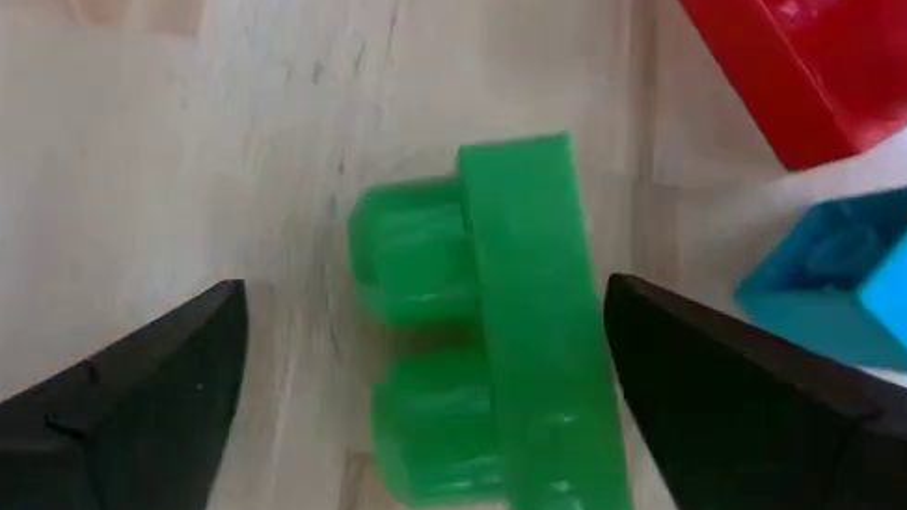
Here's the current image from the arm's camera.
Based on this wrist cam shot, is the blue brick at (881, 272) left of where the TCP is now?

Nope.

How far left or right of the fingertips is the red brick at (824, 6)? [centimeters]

8.1 cm right.

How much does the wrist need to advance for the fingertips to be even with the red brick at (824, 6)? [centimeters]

3.5 cm.

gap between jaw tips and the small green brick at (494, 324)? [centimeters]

1.3 cm.

